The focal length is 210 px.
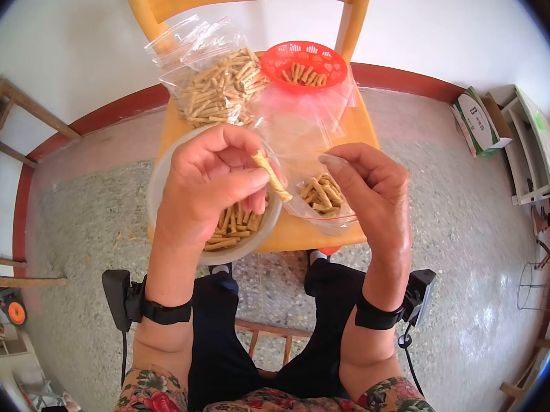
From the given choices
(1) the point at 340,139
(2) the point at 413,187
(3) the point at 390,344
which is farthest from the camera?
(2) the point at 413,187

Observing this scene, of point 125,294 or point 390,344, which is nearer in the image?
point 125,294

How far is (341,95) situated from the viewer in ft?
1.166

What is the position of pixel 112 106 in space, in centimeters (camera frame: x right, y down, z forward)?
(-82.8, -51.1, 76.0)

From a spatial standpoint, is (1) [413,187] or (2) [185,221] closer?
(2) [185,221]

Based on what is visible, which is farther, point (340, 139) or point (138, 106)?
point (138, 106)

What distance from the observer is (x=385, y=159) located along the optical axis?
0.148 m

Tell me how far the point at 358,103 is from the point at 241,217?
0.307 meters

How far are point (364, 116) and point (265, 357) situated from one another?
2.634 feet

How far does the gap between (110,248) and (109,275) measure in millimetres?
765

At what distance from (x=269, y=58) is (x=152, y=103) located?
0.800 metres

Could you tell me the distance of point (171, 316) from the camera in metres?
0.184

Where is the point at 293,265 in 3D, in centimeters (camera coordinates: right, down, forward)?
(6.4, 20.1, 69.8)

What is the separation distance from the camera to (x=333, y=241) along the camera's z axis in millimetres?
310

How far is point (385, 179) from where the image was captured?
151 mm

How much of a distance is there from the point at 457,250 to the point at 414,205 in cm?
33.2

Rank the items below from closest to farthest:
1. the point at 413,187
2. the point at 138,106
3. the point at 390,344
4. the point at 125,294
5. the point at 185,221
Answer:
the point at 185,221, the point at 125,294, the point at 390,344, the point at 413,187, the point at 138,106

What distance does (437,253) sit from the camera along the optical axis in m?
0.682

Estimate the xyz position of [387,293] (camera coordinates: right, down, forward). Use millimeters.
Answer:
(110, 85, 171)

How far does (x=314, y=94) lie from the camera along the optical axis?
1.174ft

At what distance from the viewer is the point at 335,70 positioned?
34.9 cm

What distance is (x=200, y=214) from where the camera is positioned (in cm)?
13.4

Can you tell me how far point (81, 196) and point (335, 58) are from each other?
1.194m
